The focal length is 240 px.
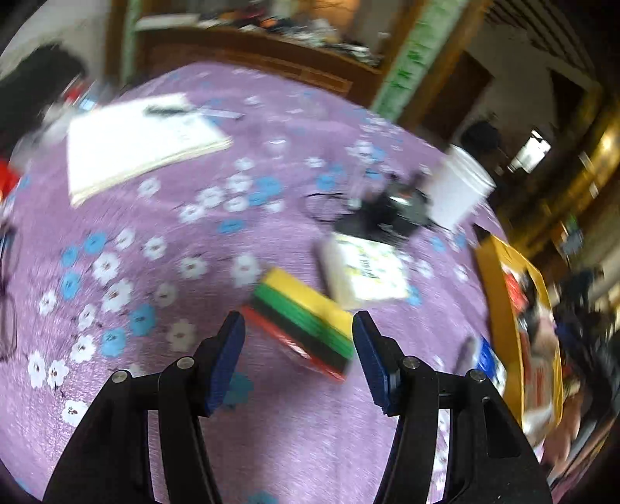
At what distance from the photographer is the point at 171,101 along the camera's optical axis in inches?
10.50

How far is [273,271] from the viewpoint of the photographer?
6.30 inches

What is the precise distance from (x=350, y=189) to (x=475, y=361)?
0.765 feet

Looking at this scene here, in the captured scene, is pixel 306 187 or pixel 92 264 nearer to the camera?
pixel 92 264

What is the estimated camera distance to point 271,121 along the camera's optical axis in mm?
313

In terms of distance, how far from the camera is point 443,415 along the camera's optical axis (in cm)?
14.5

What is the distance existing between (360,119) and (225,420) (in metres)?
0.54

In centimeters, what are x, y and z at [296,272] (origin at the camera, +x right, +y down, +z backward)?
(-0.1, 1.4, -18.3)

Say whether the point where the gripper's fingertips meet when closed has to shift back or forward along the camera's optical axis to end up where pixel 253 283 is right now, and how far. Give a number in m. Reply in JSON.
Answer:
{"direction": "forward", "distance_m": 0.035}

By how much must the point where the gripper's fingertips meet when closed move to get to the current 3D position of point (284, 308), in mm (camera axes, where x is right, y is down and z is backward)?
(-8, -1, -16)

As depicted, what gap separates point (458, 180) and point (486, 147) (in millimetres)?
3017

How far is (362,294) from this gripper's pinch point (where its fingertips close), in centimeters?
4.5

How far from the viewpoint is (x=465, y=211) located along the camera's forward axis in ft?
0.92

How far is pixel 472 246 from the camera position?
32.0 cm

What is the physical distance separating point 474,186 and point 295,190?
238 millimetres

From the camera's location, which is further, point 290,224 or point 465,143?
point 465,143

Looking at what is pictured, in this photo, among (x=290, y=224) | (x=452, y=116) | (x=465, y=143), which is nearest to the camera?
(x=290, y=224)

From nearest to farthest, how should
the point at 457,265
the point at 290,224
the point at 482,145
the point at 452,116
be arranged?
the point at 290,224 < the point at 457,265 < the point at 482,145 < the point at 452,116

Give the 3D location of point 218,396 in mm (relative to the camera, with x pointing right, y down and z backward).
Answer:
(-28, 50, -70)

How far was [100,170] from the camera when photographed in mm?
164

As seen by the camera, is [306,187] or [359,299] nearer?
[359,299]

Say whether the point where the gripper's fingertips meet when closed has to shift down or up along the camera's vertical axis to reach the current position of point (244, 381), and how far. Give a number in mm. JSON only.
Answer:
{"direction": "down", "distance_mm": 42}

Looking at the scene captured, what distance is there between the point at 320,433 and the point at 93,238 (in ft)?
0.71

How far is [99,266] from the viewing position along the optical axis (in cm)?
12.9

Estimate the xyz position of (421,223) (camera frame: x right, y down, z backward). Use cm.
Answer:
(11.2, -2.7, -19.5)

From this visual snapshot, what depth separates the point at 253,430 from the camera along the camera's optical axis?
110mm

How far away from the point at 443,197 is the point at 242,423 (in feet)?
1.12
